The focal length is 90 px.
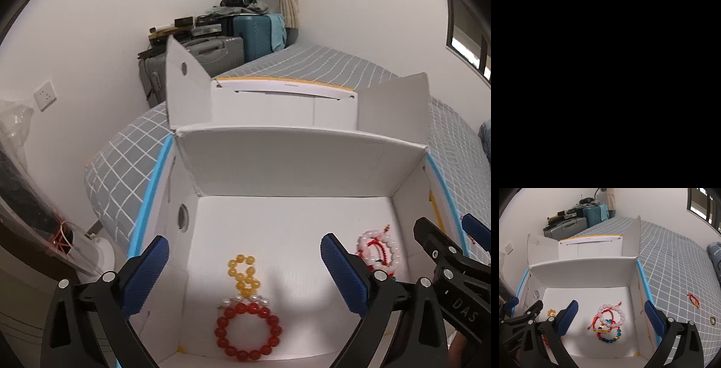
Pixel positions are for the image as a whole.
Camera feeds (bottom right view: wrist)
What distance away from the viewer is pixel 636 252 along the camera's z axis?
0.679 feet

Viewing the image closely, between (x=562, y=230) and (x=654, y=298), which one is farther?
(x=562, y=230)

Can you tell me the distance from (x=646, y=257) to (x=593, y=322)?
1.329 feet

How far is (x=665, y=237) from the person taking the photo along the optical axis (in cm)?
67.6

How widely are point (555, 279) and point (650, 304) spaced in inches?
10.55

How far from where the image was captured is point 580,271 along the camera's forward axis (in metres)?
0.212

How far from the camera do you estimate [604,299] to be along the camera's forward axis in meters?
0.253

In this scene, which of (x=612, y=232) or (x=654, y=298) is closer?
(x=654, y=298)

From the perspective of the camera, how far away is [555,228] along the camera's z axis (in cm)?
51.9

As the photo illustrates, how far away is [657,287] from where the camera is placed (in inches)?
11.41

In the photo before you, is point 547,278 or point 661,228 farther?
point 661,228

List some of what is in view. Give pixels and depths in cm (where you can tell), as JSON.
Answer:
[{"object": "pale pink bead bracelet", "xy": [611, 315]}, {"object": "multicoloured bead bracelet", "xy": [608, 334]}, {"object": "red cord bracelet", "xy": [602, 316]}, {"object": "open white cardboard box", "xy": [585, 268], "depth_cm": 20.6}]

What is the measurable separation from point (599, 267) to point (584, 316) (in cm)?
14.5

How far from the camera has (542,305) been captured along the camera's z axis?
0.112 meters

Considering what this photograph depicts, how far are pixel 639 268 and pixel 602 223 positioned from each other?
0.907m

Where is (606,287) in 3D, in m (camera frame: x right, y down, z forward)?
(-0.018, 0.030, 0.277)

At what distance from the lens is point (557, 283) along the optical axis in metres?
0.247

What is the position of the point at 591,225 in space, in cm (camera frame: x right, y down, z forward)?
(-23.6, -60.6, 83.4)
